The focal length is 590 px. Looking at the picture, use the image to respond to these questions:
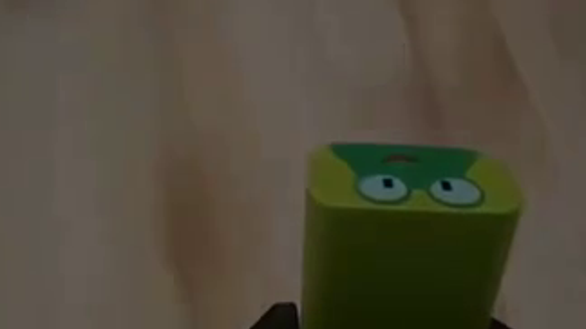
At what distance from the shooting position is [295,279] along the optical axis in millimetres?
261

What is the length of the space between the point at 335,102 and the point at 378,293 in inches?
9.44

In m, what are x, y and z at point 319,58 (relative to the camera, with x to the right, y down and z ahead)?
(0.014, -0.055, 0.317)

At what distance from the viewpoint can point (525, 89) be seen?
0.30m

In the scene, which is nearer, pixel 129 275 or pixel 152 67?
pixel 129 275

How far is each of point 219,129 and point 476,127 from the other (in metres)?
0.13

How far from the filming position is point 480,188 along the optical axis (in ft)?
0.22

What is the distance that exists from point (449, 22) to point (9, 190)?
0.795 feet

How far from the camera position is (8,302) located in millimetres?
266

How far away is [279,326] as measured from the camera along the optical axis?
9.1 cm

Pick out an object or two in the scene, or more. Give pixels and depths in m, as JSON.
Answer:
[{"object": "lime green block", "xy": [395, 315], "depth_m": 0.070}]

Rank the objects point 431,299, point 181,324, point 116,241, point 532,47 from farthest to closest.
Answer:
point 532,47 → point 116,241 → point 181,324 → point 431,299

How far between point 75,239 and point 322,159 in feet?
0.77

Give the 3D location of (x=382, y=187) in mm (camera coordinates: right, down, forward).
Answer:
(10, 3, 67)

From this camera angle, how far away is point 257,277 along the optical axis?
263 mm

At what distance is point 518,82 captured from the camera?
30.2cm

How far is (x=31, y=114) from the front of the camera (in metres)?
0.31

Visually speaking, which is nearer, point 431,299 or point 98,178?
point 431,299
